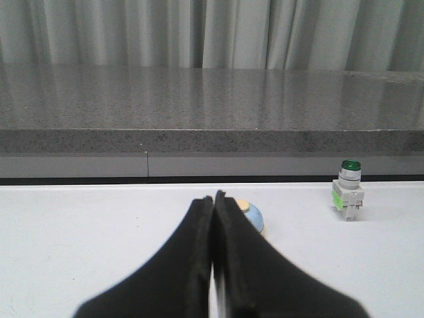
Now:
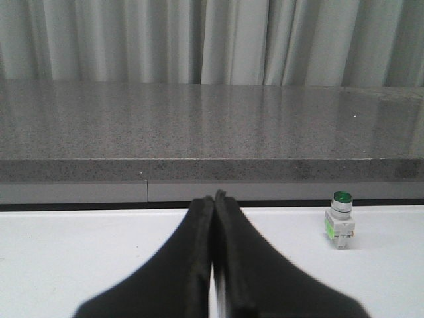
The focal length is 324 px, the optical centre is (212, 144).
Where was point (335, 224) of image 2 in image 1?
[344, 194]
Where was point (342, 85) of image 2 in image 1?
[346, 69]
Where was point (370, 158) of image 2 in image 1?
[378, 130]
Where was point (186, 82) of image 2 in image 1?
[187, 66]
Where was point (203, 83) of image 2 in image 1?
[205, 67]
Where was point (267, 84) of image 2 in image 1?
[269, 68]
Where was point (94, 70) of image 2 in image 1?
[93, 53]
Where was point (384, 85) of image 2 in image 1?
[389, 69]
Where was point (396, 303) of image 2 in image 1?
[409, 271]
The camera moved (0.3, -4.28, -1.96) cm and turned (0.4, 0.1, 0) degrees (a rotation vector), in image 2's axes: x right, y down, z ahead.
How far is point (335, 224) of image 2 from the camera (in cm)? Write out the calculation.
Same point in image 1: (344, 194)
Lens distortion: small
Corrected for the turn = (344, 194) rotated by (-0.4, -0.1, 0) degrees = (343, 196)
Shift in y = 196 - 224 = -28 px
Pixels from centre = 196 - 144 = 52 px
Depth = (focal length × move down - pixels from centre × move ahead) / shift = (324 × (-4.28) - 52 × (-1.96)) / (-28) = (-1386.72 - (-101.92)) / (-28) = -1284.8 / (-28) = 45.9 cm
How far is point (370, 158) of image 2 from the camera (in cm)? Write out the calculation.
Same point in image 1: (378, 130)
Lens distortion: small
Corrected for the turn = (378, 130) rotated by (-0.4, -0.1, 0) degrees = (377, 132)
Shift in y = 132 - 158 = -26 px
Pixels from centre = 132 - 144 = -12 px
Depth = (focal length × move down - pixels from centre × move ahead) / shift = (324 × (-4.28) - (-12) × (-1.96)) / (-26) = (-1386.72 - 23.52) / (-26) = -1410.24 / (-26) = 54.2 cm
